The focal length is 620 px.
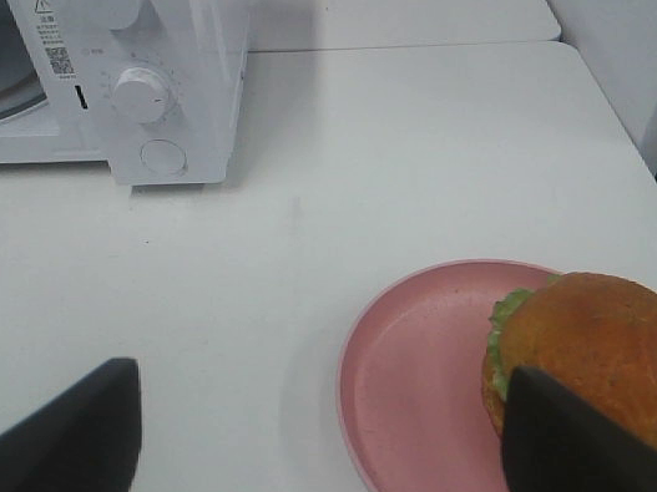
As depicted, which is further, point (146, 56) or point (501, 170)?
point (501, 170)

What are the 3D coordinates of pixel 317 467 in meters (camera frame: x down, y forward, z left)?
(0.131, 0.369, 0.007)

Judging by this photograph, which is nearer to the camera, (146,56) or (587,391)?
(587,391)

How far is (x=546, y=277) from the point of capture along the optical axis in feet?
1.414

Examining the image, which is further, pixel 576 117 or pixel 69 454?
pixel 576 117

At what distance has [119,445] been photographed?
0.349 feet

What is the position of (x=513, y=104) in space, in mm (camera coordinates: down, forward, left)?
(-140, 615, -181)

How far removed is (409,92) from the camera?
0.633 meters

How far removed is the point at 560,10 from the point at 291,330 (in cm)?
53.1

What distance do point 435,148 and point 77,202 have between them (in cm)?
31.7

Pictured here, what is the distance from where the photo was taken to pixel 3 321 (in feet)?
1.474

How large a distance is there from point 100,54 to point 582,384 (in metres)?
0.364

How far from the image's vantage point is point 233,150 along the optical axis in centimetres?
57.5

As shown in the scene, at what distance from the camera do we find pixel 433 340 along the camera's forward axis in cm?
42.0

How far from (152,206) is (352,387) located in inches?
9.61

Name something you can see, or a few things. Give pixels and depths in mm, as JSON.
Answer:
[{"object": "round pink plate", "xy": [415, 392], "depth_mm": 394}, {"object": "burger", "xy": [609, 355], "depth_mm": 300}]

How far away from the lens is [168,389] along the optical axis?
408mm

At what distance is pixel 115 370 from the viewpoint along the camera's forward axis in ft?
0.352
